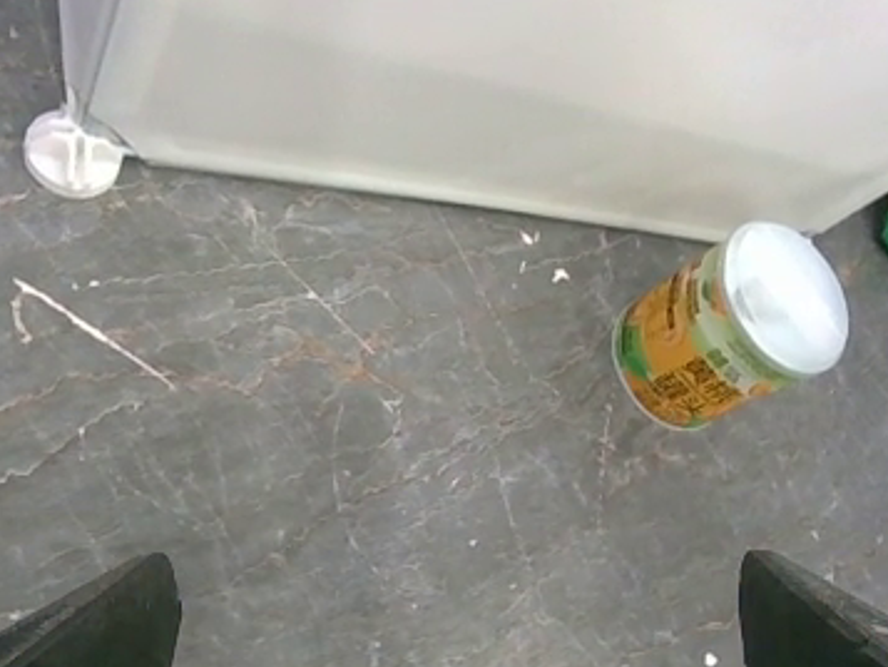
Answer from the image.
**Question:** What's the spacing between the jaw tips and the labelled can at pixel (747, 319)? No need to be exact.
**Answer:** Approximately 31cm

